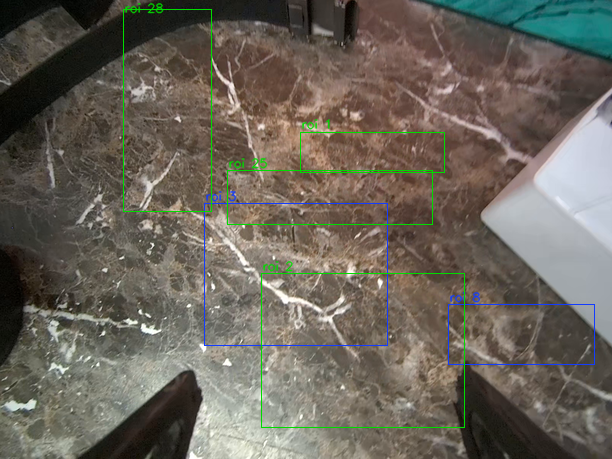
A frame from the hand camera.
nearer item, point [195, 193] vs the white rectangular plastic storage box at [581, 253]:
the white rectangular plastic storage box at [581, 253]
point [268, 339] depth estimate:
9.8 in
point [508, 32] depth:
11.5 in
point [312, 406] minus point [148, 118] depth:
-3.5 in
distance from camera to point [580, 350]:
8.4 in
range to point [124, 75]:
13.3 in
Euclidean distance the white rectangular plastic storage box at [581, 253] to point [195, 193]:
13.9 in
